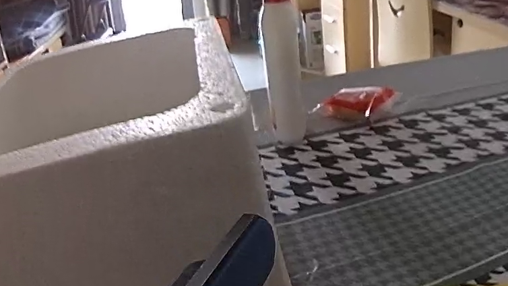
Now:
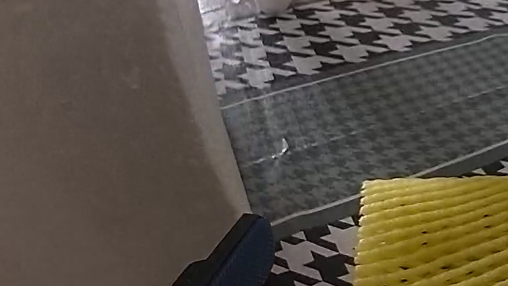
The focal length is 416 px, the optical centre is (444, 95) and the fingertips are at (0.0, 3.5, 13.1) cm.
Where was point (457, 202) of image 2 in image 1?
out of view
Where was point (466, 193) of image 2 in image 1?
out of view
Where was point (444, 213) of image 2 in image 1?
out of view
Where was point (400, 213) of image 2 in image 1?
out of view
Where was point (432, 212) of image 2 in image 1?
out of view
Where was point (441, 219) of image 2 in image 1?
out of view
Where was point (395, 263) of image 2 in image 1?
out of view
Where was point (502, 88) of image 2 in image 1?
[488, 212]
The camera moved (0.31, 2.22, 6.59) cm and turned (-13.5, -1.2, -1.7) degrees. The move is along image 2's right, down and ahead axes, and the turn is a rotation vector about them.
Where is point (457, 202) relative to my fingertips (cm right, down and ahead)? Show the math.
In image 1: out of view, so can't triangulate
Depth ≈ 18.2 cm
Right of the camera = (x - centre x) × depth / focal length = (457 - 444) × 18.2 / 416 = 0.6 cm
Down from the camera = (y - centre y) × depth / focal length = (202 - 95) × 18.2 / 416 = 4.7 cm
Offset = (right, down, depth) - fingertips = (0.6, 4.7, 18.2) - (0.0, 3.5, 13.1) = (0.6, 1.2, 5.1) cm
If I closed now, would that point be between the fingertips? no
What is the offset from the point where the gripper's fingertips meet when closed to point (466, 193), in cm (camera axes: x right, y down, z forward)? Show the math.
In image 1: out of view, so can't triangulate
Depth ≈ 18.7 cm
Right of the camera = (x - centre x) × depth / focal length = (466 - 444) × 18.7 / 416 = 1.0 cm
Down from the camera = (y - centre y) × depth / focal length = (193 - 95) × 18.7 / 416 = 4.4 cm
Offset = (right, down, depth) - fingertips = (1.0, 4.4, 18.7) - (0.0, 3.5, 13.1) = (1.0, 0.9, 5.6) cm
If I closed now, would that point be between the fingertips? no
